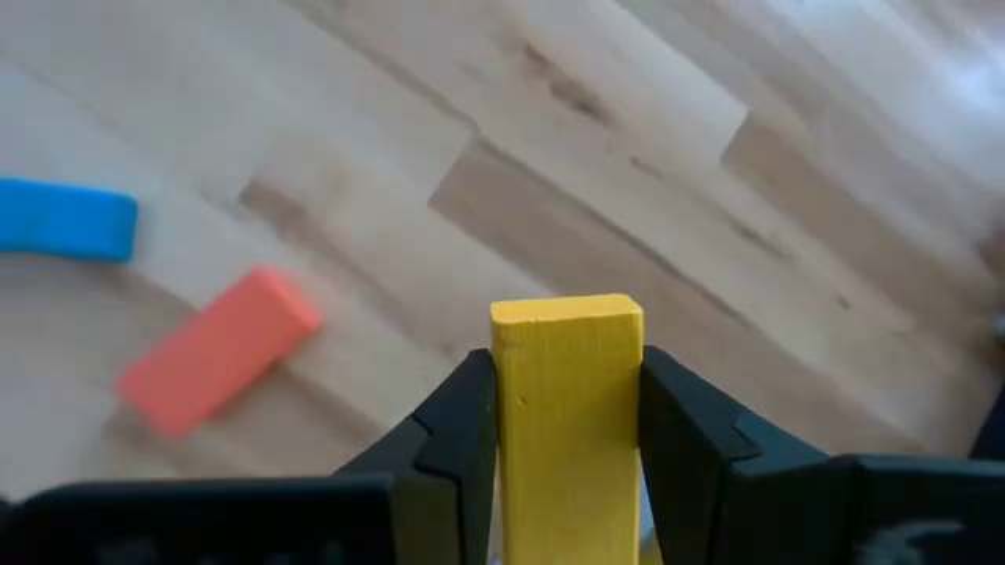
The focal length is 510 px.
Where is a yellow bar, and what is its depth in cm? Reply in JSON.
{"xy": [567, 339], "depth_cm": 9.3}
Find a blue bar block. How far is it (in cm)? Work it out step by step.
Position in the image: (71, 222)
Edges: (62, 257), (70, 185)
Apparent size = √((70 − 62)² + (257 − 185)²) = 72 px
True size ≈ 2.6 cm
Depth = focal length × true size / apparent size = 510 × 2.6 / 72 = 18.4 cm
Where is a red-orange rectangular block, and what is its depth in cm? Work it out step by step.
Position in the image: (259, 319)
Edges: (191, 319), (245, 387)
Apparent size = √((245 − 191)² + (387 − 319)²) = 87 px
True size ≈ 3.0 cm
Depth = focal length × true size / apparent size = 510 × 3.0 / 87 = 17.6 cm
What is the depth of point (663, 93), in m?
0.244
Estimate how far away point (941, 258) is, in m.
0.272
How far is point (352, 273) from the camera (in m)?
0.214
